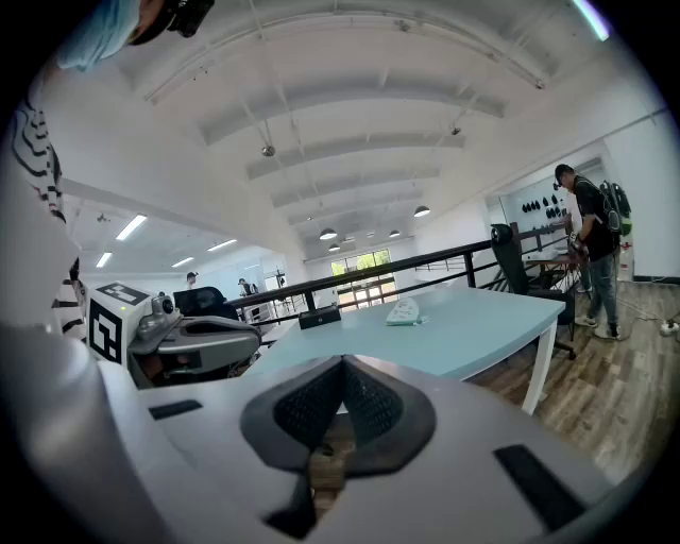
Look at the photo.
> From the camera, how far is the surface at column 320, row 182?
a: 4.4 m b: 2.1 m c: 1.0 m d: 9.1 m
a
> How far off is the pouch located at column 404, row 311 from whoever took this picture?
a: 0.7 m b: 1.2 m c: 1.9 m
a
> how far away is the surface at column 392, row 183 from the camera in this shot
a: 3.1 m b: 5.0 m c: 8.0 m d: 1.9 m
b
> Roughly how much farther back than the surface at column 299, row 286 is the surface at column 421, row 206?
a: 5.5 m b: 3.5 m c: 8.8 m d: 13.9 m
b
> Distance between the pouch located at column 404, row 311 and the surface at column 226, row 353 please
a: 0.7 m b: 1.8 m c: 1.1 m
a
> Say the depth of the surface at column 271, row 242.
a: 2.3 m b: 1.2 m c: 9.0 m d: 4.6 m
d
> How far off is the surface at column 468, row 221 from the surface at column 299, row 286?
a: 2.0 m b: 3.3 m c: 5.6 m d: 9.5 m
c
